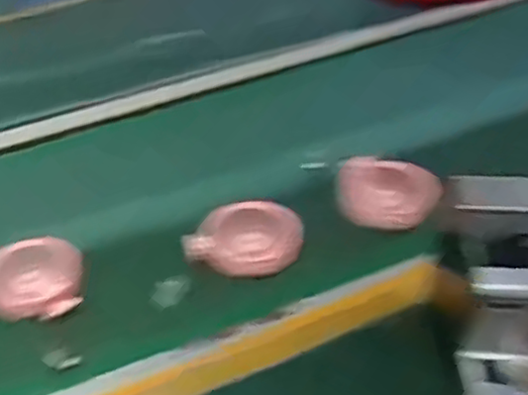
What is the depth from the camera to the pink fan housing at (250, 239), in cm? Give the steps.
Edges: (181, 238), (303, 238)
Physical size across the line of sight ≈ 12.6 cm
Apparent size = 303 − 181 = 122 px
Focal length ≈ 700 px
Distance from the camera = focal length × physical size ÷ apparent size = 700 × 12.6 ÷ 122 = 72.3 cm
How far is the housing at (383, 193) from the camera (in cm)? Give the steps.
Edges: (336, 177), (442, 194)
Physical size across the line of sight ≈ 11.6 cm
Apparent size = √((442 − 336)² + (194 − 177)²) = 107 px
Distance from the camera = focal length × physical size ÷ apparent size = 700 × 11.6 ÷ 107 = 75.9 cm
